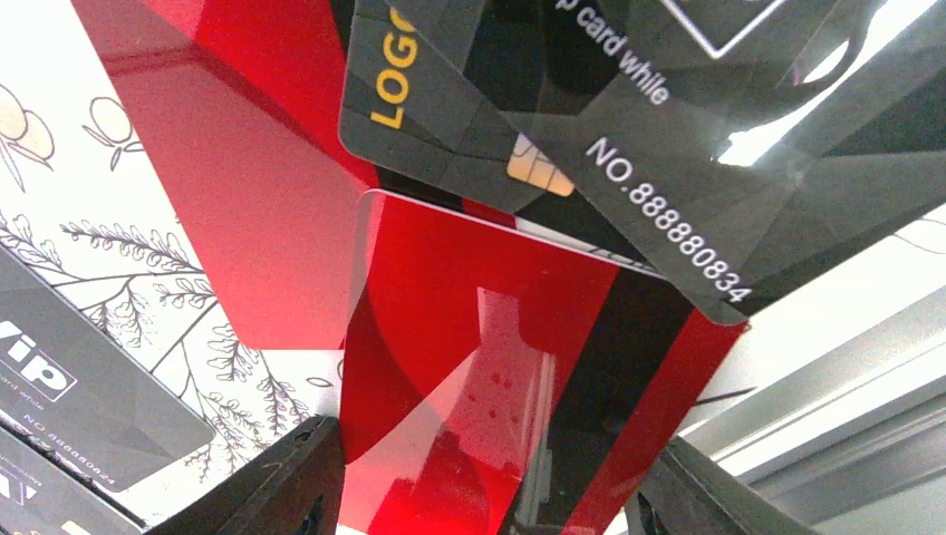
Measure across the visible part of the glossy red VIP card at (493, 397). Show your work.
True size ≈ 5.3 cm
Endpoints: (346, 353), (661, 448)
Size in pixels = √((661 − 346)² + (448 − 353)²) = 329 px
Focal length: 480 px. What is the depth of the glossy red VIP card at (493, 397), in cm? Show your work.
Depth = focal length × true size / size in pixels = 480 × 5.3 / 329 = 7.7 cm
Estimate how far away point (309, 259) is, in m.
0.07
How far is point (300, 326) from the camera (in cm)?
8.2
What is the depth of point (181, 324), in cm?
9.0
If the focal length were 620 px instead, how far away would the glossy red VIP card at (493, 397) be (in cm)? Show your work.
Depth = focal length × true size / size in pixels = 620 × 5.3 / 329 = 10.0 cm
